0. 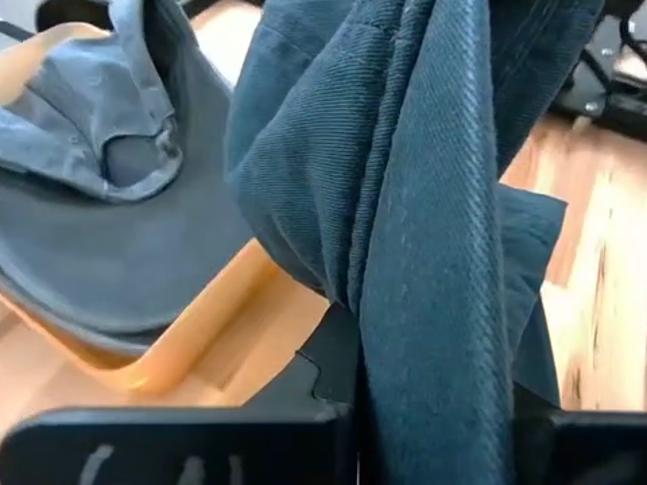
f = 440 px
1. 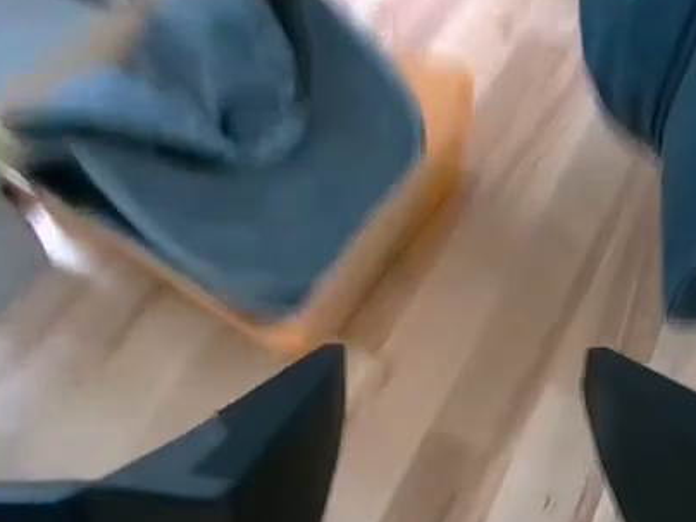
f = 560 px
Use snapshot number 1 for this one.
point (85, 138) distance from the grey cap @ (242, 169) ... 7.9 centimeters.
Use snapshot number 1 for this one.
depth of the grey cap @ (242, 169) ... 33.5 centimeters.
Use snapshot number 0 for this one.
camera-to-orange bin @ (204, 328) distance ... 24.7 centimeters.
